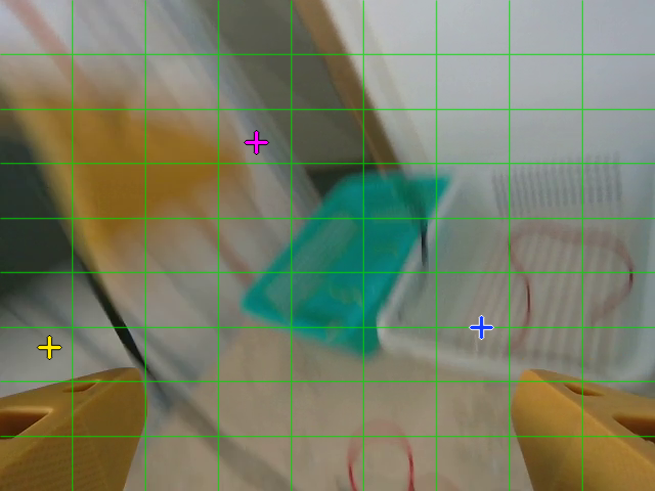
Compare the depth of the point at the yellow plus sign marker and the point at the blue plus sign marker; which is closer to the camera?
the point at the blue plus sign marker
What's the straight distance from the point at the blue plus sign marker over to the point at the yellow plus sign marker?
66.2 cm
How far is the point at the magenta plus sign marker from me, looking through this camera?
89.8 cm
